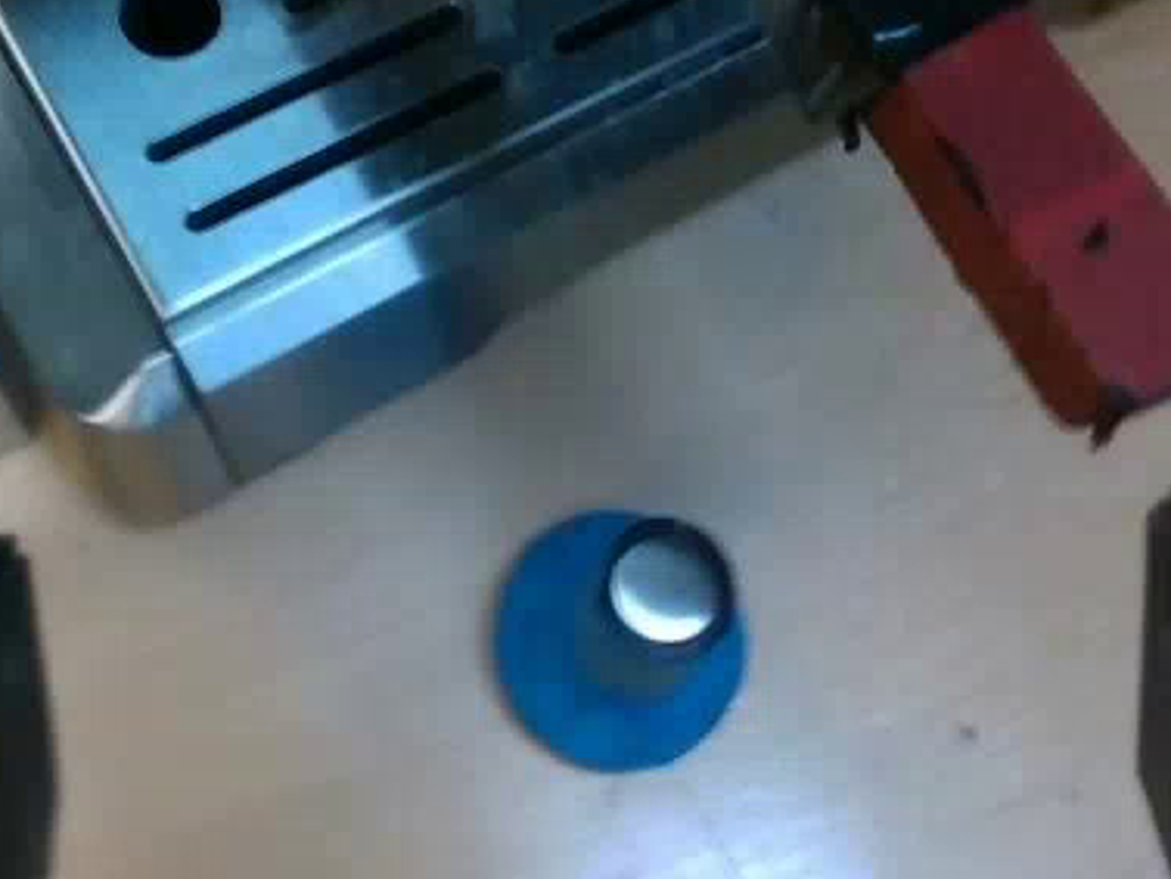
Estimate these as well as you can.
- Give me the width of the blue tamper at pixel (622,638), please. Round it. Spell it out.
- Five centimetres.
- What is the distance between the camera and the slotted drip tray at pixel (340,94)? Round it. Spell it out.
- Thirty-six centimetres.
